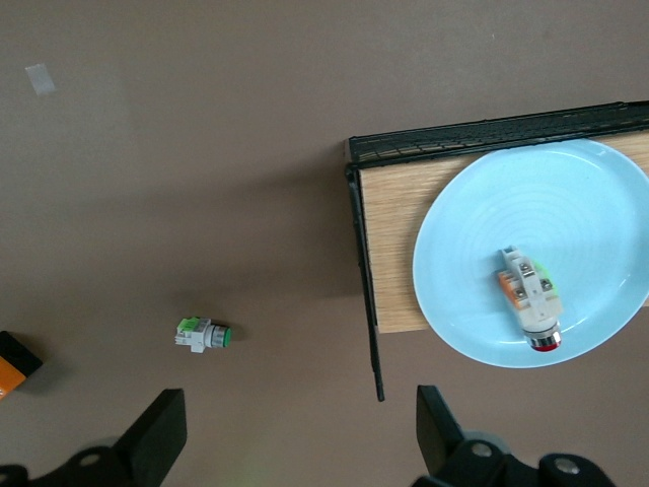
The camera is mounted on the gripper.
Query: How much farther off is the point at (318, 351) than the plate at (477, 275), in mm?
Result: 215
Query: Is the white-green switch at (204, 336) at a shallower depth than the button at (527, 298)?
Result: No
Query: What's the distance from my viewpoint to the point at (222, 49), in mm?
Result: 421
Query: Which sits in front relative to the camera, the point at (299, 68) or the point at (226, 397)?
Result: point at (299, 68)
